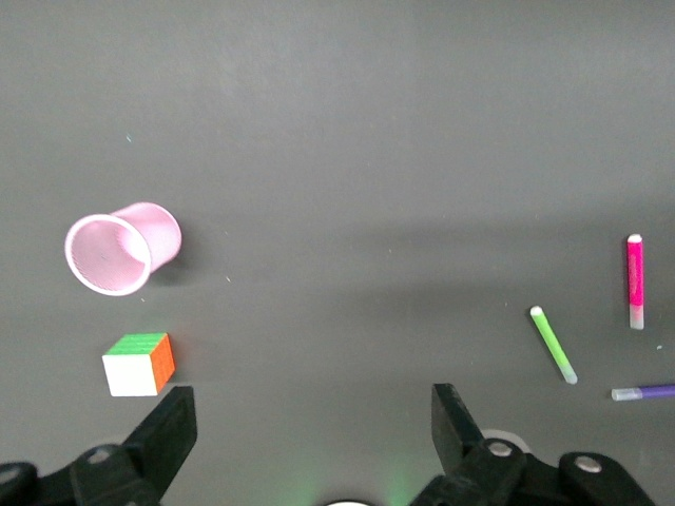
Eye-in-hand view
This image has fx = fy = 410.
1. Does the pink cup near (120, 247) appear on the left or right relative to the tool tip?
left
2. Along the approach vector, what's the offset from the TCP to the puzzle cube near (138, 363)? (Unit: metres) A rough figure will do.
approx. 0.35m
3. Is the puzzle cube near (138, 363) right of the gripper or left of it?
left
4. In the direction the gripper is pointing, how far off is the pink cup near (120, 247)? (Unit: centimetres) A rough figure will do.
approx. 36cm
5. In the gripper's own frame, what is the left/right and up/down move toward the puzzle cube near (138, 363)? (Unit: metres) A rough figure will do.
left 0.25m / down 0.10m
